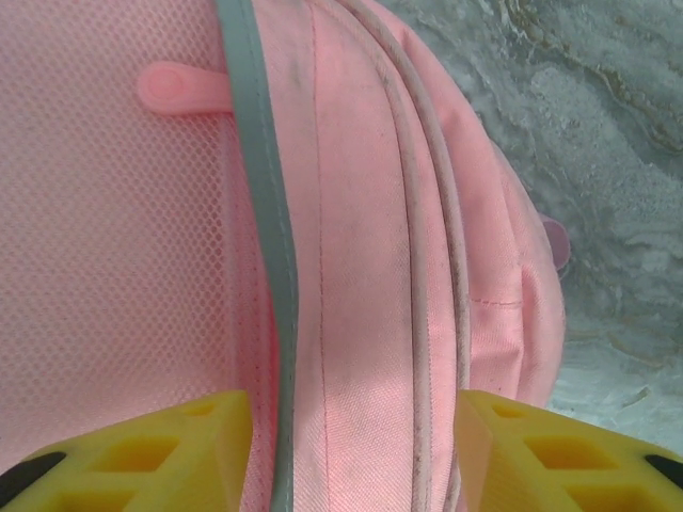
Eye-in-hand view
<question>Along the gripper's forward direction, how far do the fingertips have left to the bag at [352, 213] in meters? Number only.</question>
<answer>0.045</answer>
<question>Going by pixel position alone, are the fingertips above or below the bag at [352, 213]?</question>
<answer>below</answer>
